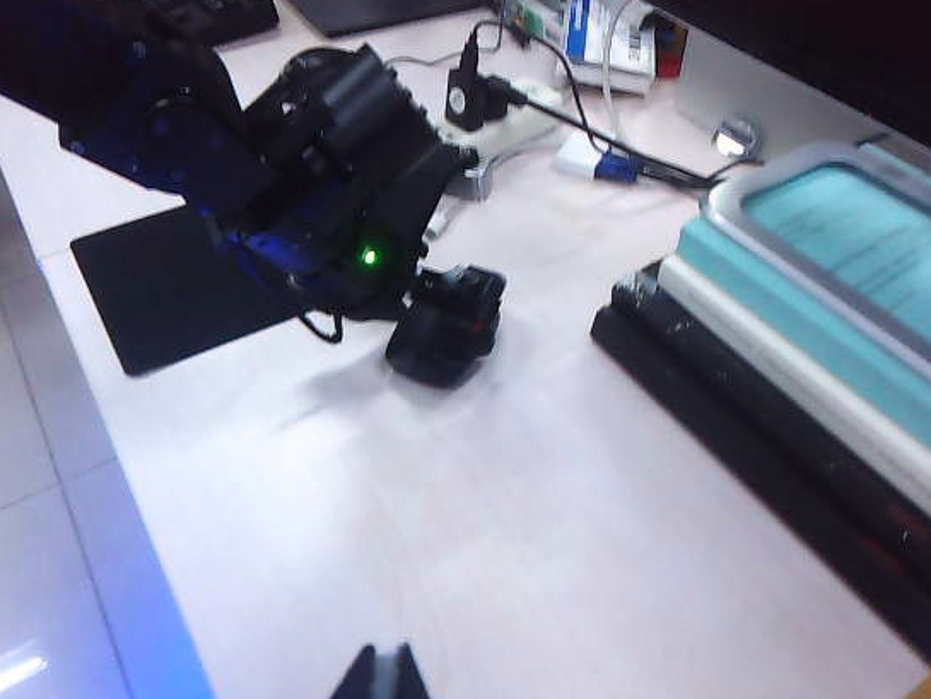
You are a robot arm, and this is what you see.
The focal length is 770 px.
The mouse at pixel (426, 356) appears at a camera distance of 505 millimeters.
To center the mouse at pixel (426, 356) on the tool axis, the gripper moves 19 millimeters to the left and 182 millimeters down.
